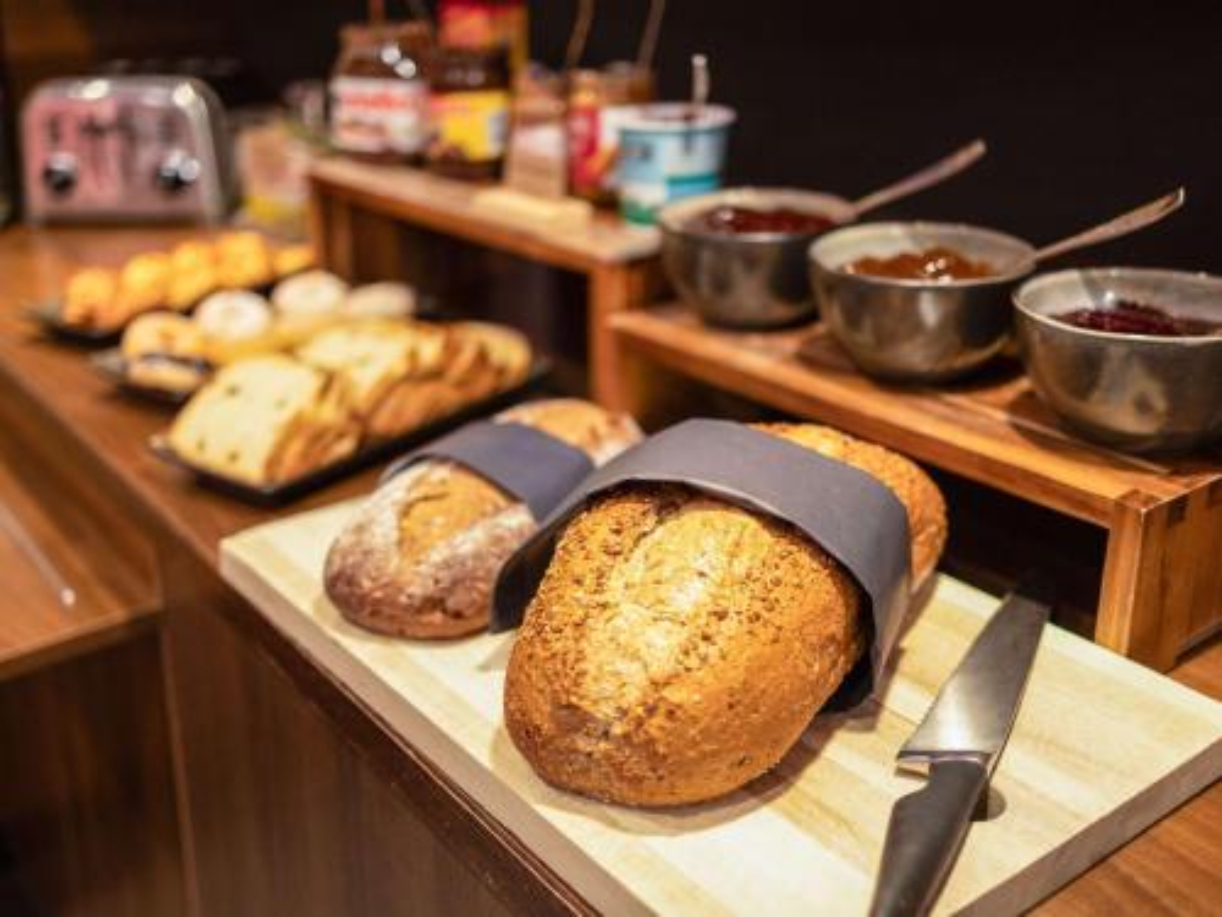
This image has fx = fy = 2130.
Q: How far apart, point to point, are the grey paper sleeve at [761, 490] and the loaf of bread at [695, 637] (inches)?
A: Roughly 3.4 inches in a straight line.
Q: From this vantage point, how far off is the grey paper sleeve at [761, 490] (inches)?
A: Maybe 40.1 inches.
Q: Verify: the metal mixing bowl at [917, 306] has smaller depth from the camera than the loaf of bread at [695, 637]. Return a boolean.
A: False
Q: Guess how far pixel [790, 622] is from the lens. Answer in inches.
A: Its depth is about 39.0 inches.
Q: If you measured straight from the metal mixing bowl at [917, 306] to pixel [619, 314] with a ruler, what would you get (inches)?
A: That's roughly 10.5 inches.
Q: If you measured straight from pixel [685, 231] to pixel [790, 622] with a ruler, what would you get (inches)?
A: My estimate is 15.1 inches.
